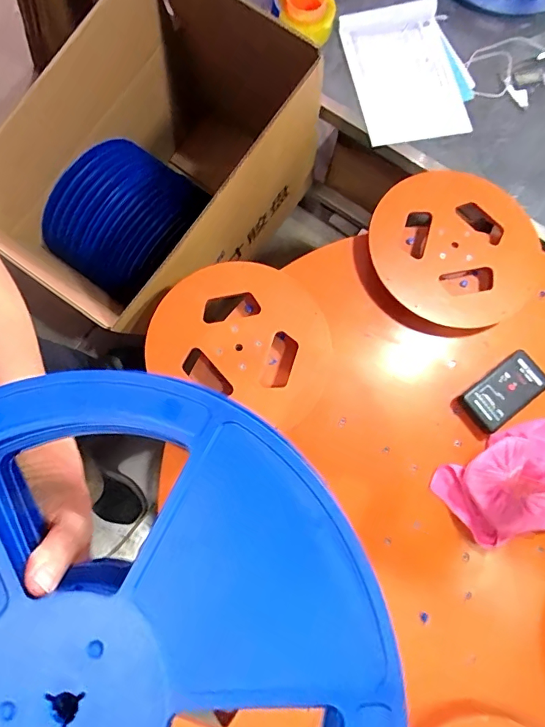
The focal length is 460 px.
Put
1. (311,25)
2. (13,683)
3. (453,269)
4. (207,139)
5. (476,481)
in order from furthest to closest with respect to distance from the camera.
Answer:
1. (207,139)
2. (311,25)
3. (453,269)
4. (476,481)
5. (13,683)

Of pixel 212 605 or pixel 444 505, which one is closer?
pixel 212 605

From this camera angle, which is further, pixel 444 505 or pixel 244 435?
pixel 444 505

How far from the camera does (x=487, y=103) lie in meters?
0.899

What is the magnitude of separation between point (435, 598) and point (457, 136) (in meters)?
0.807

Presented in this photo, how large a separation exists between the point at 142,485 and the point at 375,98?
1.033 metres

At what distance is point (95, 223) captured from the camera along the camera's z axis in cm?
97.7

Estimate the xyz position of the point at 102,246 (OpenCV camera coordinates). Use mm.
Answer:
(-383, -266, 996)

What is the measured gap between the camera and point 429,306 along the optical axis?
73.4 centimetres

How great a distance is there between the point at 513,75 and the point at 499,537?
85.0 centimetres

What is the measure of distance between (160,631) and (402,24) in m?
1.097

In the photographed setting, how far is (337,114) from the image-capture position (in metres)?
0.881

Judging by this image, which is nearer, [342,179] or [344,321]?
[344,321]

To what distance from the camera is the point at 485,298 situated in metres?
0.732

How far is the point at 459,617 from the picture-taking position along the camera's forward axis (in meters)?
0.665

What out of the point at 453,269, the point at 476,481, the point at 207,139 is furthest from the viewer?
the point at 207,139

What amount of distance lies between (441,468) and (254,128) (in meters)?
0.801

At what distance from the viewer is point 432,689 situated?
629 millimetres

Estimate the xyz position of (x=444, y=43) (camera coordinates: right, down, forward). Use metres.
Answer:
(0.360, -0.672, 0.925)

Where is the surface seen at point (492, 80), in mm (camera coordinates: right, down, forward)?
(437, -565, 889)

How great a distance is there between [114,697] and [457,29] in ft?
3.884

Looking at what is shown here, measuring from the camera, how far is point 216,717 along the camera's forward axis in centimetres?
61.6

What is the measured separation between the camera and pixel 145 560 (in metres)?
0.260
